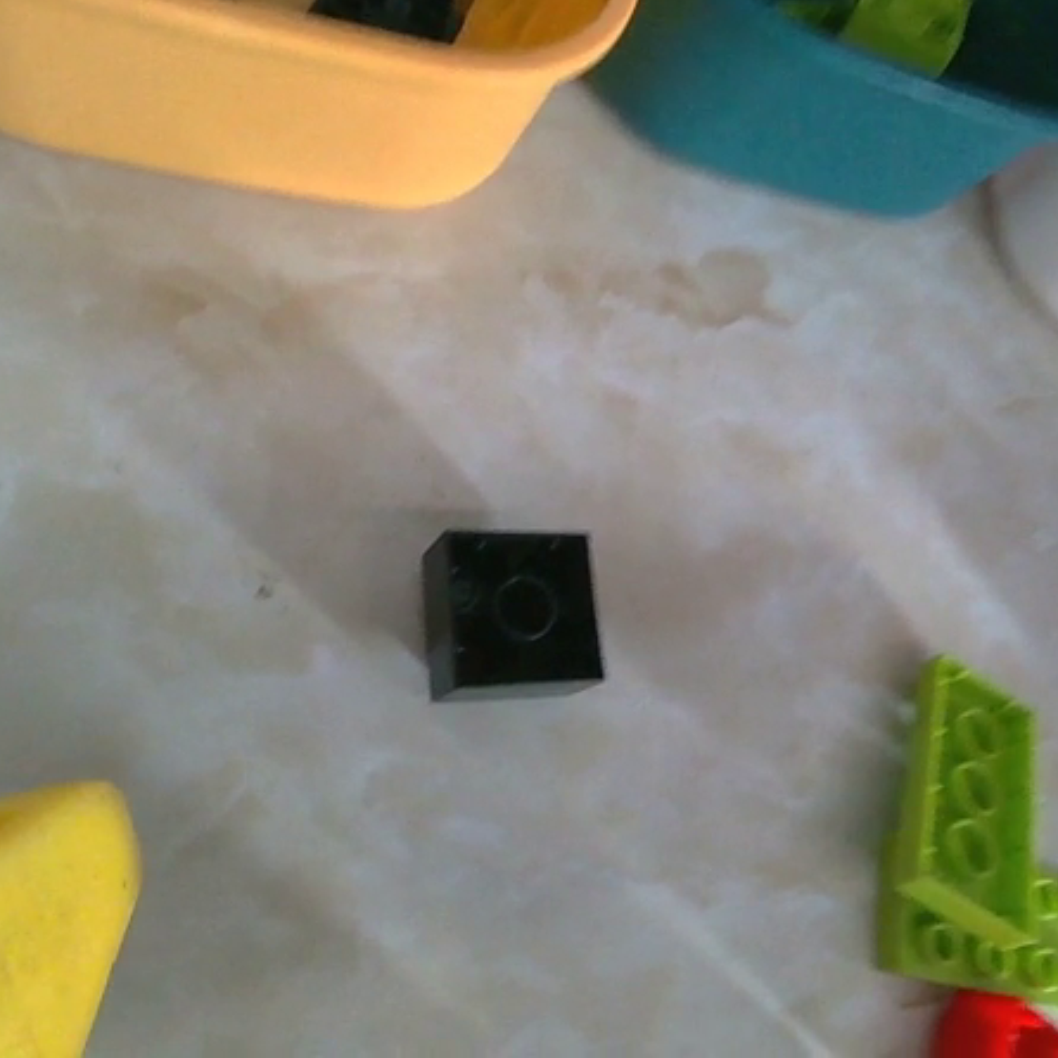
If the orange-yellow tray at x=207, y=86 stays put, which way does the lime plate at x=964, y=831 go to reach it, right or left?

Left

Going by the photo, to move the orange-yellow tray at x=207, y=86 to where the black brick at x=515, y=613 is, would you go right or left?

Right

Picture-wise, does getting the lime plate at x=964, y=831 to the black brick at x=515, y=613 require moving it down or up?

Up

